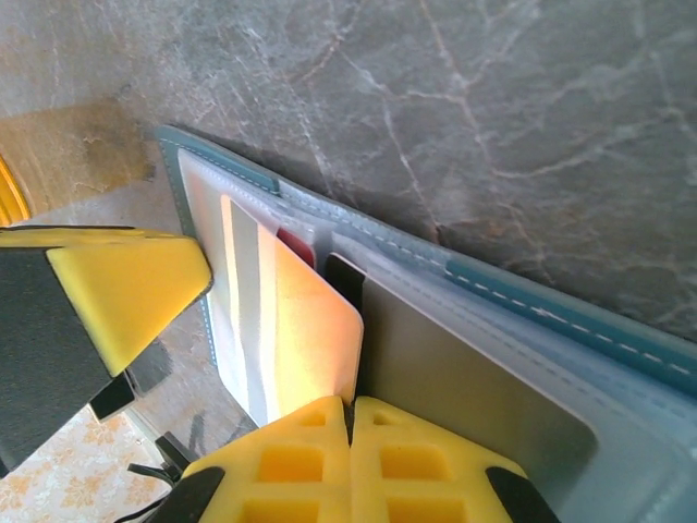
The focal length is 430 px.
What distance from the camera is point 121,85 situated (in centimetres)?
13.5

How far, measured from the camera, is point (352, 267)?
8.1 cm

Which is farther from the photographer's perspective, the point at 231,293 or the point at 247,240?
the point at 231,293

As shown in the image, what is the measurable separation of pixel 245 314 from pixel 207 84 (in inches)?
2.39

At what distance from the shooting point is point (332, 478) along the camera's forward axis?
61 mm

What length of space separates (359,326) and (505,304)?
26 millimetres

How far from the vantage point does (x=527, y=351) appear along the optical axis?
0.06 m

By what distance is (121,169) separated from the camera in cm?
17.0

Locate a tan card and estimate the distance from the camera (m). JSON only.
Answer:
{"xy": [292, 327], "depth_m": 0.099}

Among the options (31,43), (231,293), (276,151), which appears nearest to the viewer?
(276,151)

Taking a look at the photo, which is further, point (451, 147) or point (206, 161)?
point (206, 161)

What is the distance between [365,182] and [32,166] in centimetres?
30.6

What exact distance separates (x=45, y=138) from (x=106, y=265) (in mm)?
174

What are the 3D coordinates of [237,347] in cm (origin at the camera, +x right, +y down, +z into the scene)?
(-3.7, 2.9, 13.6)

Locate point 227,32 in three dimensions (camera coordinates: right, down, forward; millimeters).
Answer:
(-26, -47, 89)

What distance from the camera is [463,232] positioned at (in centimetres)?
7.1

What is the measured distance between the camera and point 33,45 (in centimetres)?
17.5

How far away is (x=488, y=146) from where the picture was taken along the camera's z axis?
0.202 feet
